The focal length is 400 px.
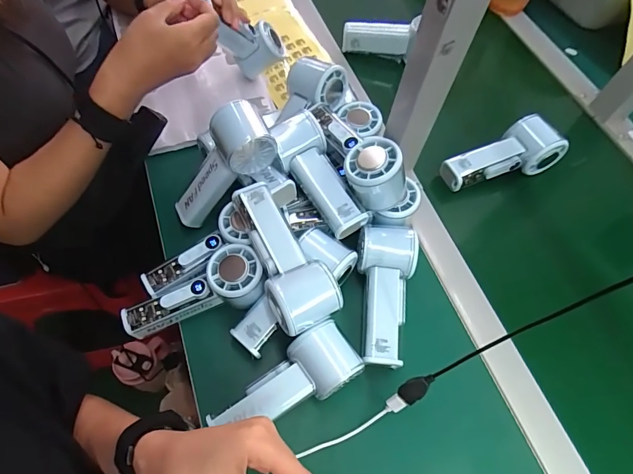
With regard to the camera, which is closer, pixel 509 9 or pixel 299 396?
pixel 299 396

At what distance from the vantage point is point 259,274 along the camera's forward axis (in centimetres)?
40.1

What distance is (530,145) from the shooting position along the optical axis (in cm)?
56.0

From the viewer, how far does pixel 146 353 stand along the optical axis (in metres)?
0.907

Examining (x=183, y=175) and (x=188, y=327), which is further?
(x=183, y=175)

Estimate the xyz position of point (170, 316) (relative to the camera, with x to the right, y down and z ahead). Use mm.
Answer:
(-151, 82, 400)

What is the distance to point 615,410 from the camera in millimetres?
756

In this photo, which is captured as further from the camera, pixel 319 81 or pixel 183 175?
pixel 183 175

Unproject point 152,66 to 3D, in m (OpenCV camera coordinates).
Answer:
(-0.173, -0.178, 0.421)

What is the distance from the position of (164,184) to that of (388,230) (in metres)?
0.336

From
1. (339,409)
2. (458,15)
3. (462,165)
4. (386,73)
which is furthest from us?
(386,73)

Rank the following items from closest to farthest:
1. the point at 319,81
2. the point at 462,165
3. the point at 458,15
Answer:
the point at 458,15 < the point at 319,81 < the point at 462,165

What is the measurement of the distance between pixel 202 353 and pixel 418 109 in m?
0.357

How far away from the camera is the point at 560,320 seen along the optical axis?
2.724 feet

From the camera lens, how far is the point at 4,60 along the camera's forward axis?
0.414 metres

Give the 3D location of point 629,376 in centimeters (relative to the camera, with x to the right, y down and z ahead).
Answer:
(54.8, 24.9, 74.5)

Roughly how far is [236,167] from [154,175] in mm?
216

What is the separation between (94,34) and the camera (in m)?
0.920

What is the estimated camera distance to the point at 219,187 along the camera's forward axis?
45.0 centimetres

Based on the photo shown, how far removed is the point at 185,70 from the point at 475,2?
0.283m

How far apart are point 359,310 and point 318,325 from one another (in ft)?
0.256

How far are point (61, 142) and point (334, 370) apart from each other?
36.9 cm

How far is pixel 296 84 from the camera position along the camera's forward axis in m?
0.519
